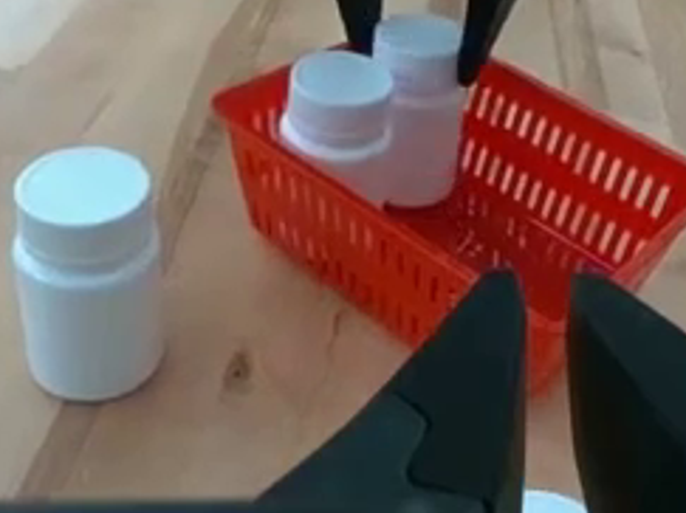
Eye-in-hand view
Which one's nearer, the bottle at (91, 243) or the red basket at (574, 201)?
That would be the bottle.
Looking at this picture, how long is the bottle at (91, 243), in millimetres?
Best guess, 76 mm.
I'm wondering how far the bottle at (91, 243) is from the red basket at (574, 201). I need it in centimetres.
The distance is about 18.5 cm.
